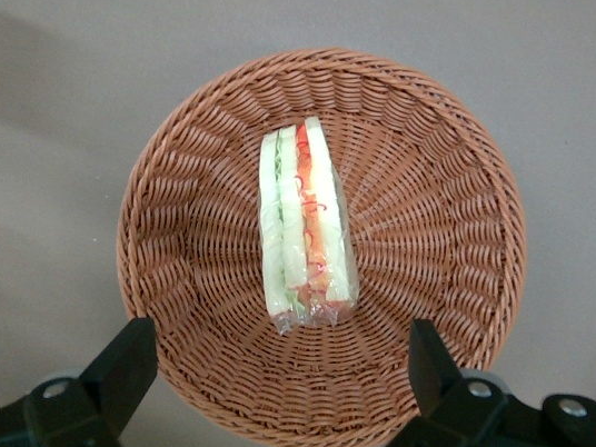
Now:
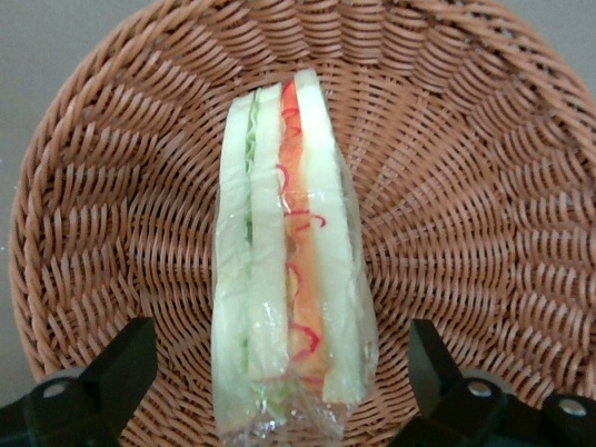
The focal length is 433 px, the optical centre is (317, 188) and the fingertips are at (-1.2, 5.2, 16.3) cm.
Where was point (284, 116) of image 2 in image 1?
[298, 146]
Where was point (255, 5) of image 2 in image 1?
[280, 77]
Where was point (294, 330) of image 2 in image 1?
[309, 264]
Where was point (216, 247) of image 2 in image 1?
[261, 223]
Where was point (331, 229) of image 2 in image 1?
[330, 211]
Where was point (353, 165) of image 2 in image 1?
[343, 178]
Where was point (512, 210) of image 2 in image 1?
[451, 209]
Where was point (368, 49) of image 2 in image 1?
[352, 103]
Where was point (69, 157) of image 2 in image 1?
[159, 173]
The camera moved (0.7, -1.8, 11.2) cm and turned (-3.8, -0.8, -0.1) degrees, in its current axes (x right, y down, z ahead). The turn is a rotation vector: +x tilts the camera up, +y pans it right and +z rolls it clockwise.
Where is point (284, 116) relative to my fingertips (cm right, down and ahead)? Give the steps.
Match in image 1: (298, 146)
Lens distortion: small, but the parallax is too slight for a reliable depth
Estimated depth ≈ 18.7 cm
Right of the camera = (x - centre x) * depth / focal length = (284 - 317) * 18.7 / 433 = -1.4 cm
Down from the camera = (y - centre y) * depth / focal length = (116 - 188) * 18.7 / 433 = -3.1 cm
From the fingertips = (right, down, depth) - fingertips = (-1.4, -3.1, 18.7) - (-1.2, 5.2, 16.3) = (-0.2, -8.3, 2.4) cm
Is that point where the fingertips would close? no
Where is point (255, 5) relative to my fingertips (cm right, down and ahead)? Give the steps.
Match in image 1: (280, 77)
Lens distortion: small
With the camera's turn undone = (280, 77) rotated by (3.8, 0.8, 0.1) degrees = (286, 46)
Disparity in y = 46 - 5 = 41 px
Pixels from centre = 46 - 188 = -142 px
Depth = (focal length * move down - pixels from centre * move ahead) / disparity = (433 * (-1.8) - (-142) * 11.2) / 41 = (-779.4 - (-1590.4)) / 41 = 811 / 41 = 19.8 cm
Right of the camera = (x - centre x) * depth / focal length = (255 - 317) * 19.8 / 433 = -2.8 cm
Down from the camera = (y - centre y) * depth / focal length = (5 - 188) * 19.8 / 433 = -8.4 cm
From the fingertips = (right, down, depth) - fingertips = (-2.8, -8.4, 19.8) - (-1.2, 5.2, 16.3) = (-1.6, -13.6, 3.5) cm
Is that point where the fingertips would close? no
